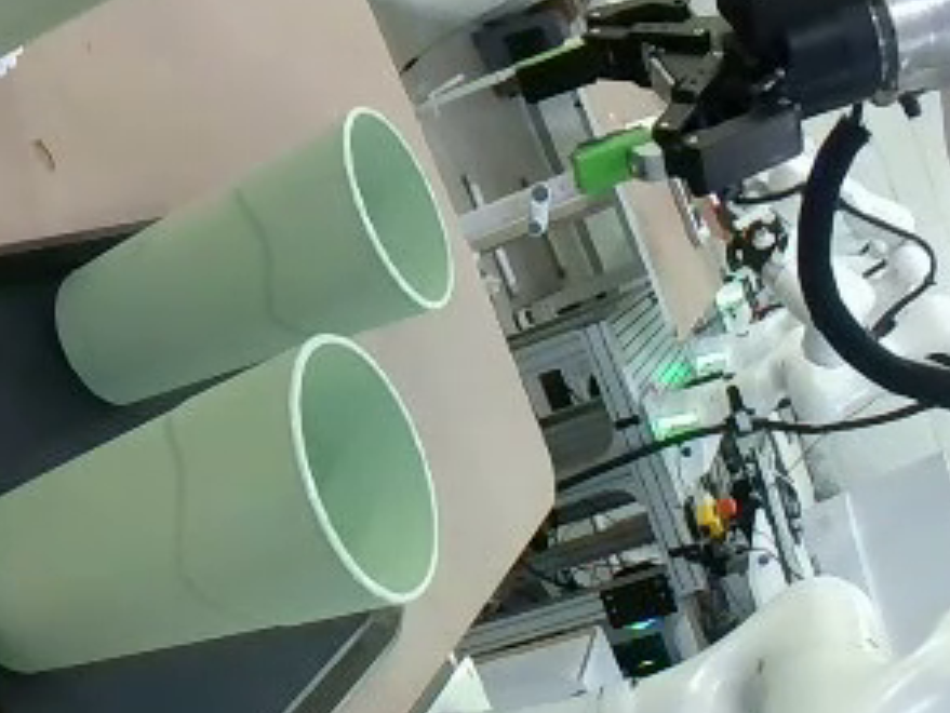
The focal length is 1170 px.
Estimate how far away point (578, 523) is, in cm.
259.6
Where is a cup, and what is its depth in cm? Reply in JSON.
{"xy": [277, 503], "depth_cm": 32.0}
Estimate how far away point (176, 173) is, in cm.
58.4
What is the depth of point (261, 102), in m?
0.688
